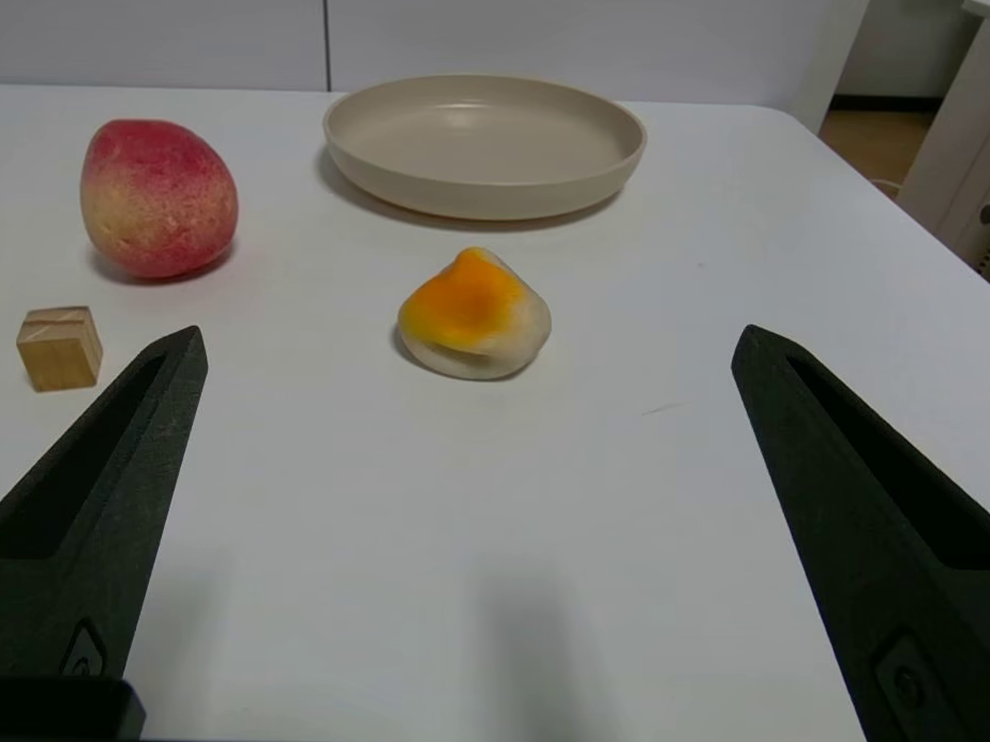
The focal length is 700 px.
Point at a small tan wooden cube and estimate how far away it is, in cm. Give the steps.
Location: (56, 339)
Opposite edges: (55, 309), (63, 389)
Apparent size = √((63 − 55)² + (389 − 309)²) = 80 px
Actual size ≈ 3.3 cm
Depth = focal length × actual size / apparent size = 700 × 3.3 / 80 = 28.9 cm
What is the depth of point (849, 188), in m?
0.481
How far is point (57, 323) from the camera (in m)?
0.284
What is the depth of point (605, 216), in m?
0.431
